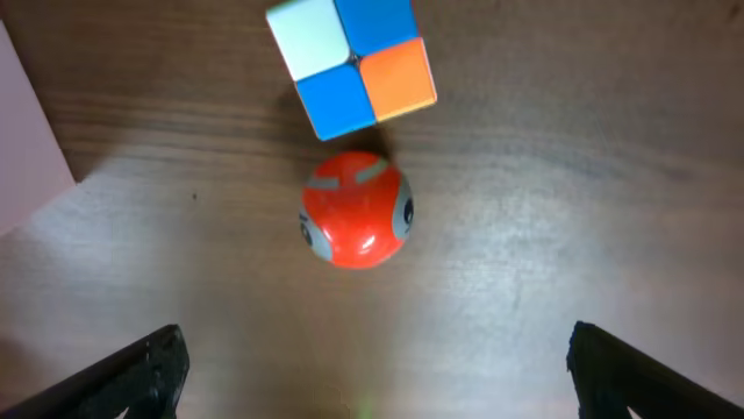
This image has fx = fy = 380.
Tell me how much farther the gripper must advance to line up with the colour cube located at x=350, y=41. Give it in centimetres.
about 7.5 cm

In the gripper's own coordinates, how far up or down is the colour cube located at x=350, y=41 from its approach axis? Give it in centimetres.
6.9 cm up

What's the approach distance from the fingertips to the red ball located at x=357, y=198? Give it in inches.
about 3.3 in

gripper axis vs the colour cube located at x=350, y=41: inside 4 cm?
no

